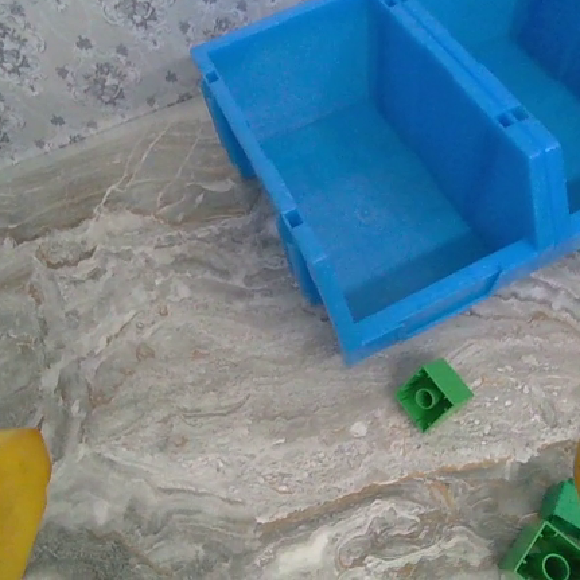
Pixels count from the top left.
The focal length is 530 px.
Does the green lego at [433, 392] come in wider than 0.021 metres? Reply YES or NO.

YES

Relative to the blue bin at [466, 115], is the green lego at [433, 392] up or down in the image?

down

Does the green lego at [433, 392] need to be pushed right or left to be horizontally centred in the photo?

left

